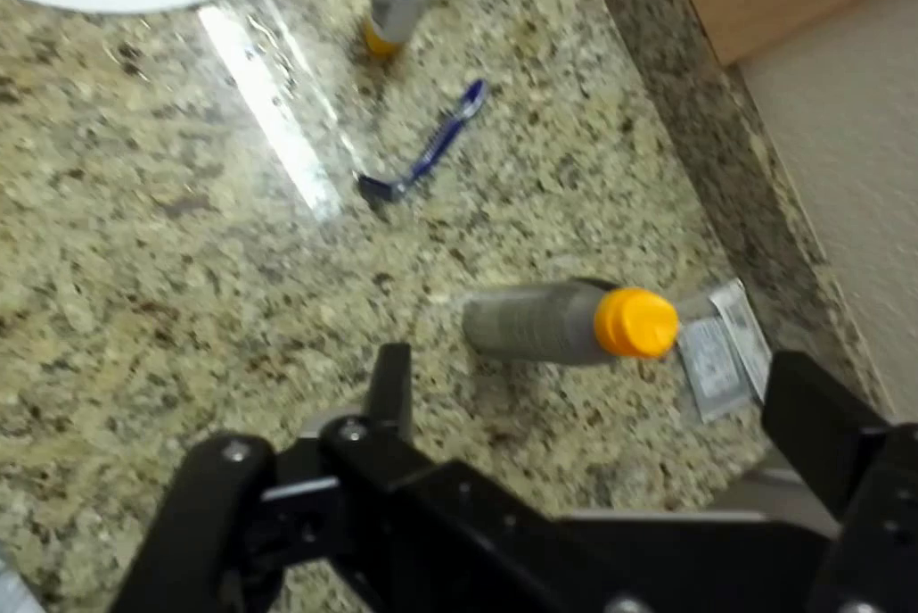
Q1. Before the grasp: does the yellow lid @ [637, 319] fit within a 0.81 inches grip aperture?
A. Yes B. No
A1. B. No

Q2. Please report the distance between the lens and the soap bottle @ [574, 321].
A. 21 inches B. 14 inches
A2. B. 14 inches

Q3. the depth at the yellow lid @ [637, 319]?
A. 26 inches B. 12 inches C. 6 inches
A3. B. 12 inches

